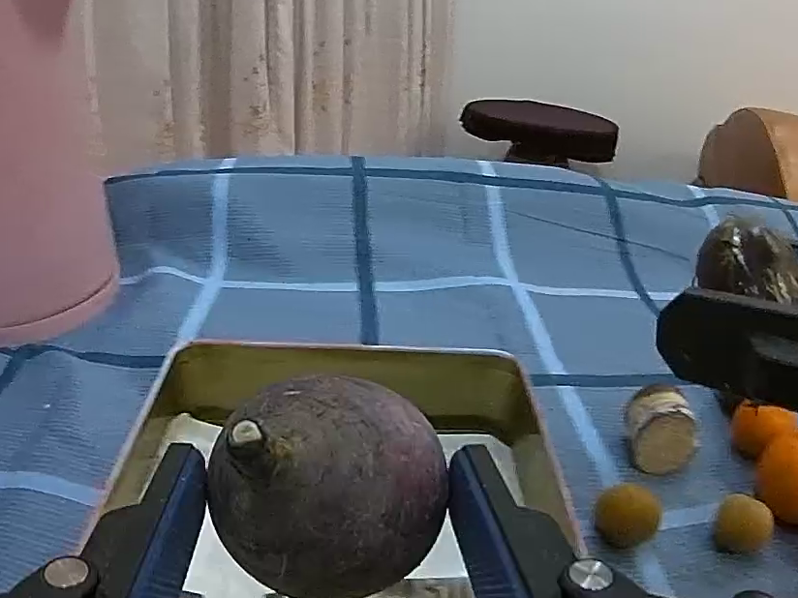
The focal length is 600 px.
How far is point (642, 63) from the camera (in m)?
2.170
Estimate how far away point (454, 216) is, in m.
0.441
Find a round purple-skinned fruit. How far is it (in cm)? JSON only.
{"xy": [324, 469], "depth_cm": 10.3}
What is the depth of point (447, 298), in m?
0.387
